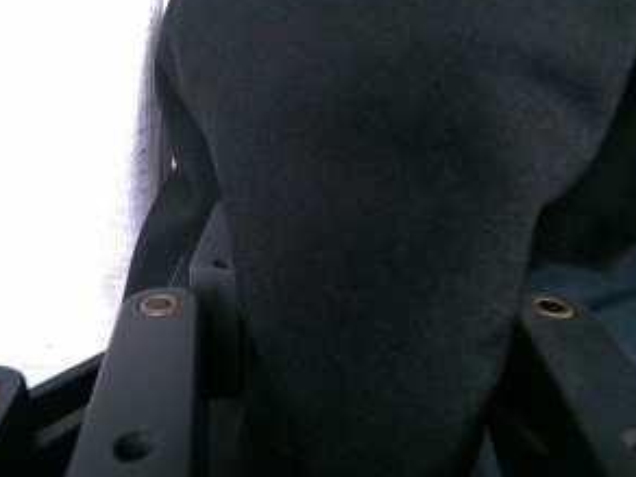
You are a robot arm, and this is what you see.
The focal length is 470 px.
How far into the scene is the dark fabric at column 399, row 136, counting from the camera?
Answer: 2.6 inches
Work out how far the point at column 443, row 225 is from the camera's viewpoint.
Answer: 2.6 inches
In the actual world, the point at column 362, row 216 is how far from the dark fabric at column 399, row 136?
Answer: 0.5 inches
How far into the scene is the point at column 234, row 77, counting from the camera?
Answer: 2.9 inches
What's the range from the camera to the point at column 362, row 216?
Answer: 2.6 inches
What distance is the point at column 393, row 3 from the camera at?
Answer: 2.6 inches
What's the depth of the point at column 512, row 282 in this frame?
Answer: 2.7 inches
